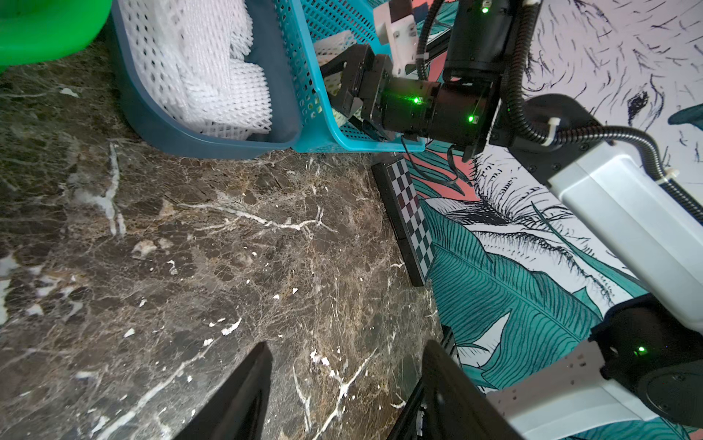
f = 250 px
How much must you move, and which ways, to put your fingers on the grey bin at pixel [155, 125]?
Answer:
143 mm left, 59 mm up, 131 mm forward.
